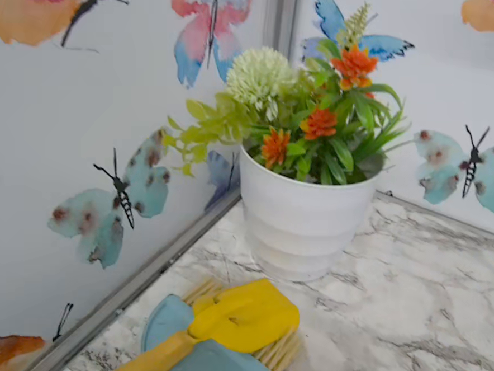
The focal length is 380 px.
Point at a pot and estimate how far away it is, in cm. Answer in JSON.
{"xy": [299, 225], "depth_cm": 30.8}
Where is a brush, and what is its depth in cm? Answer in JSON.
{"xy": [232, 322], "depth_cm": 29.7}
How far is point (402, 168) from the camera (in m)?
0.511
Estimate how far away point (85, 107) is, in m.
0.311
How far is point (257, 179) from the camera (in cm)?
29.2
